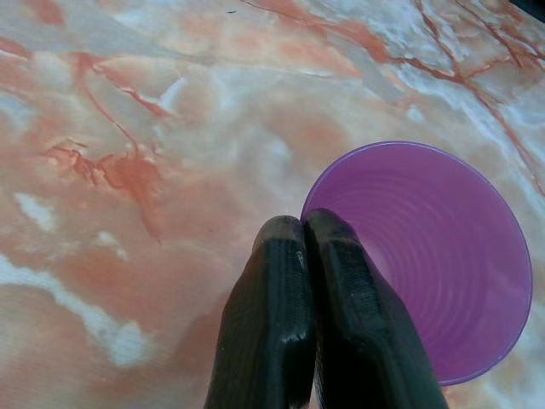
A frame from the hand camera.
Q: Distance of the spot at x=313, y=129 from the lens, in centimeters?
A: 24.1 centimeters
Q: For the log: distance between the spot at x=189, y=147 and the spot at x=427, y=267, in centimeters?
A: 14.0 centimeters
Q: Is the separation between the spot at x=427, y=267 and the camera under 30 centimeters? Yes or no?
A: Yes
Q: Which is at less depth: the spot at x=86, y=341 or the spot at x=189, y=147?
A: The spot at x=86, y=341
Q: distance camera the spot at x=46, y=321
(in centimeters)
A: 13.3 centimeters
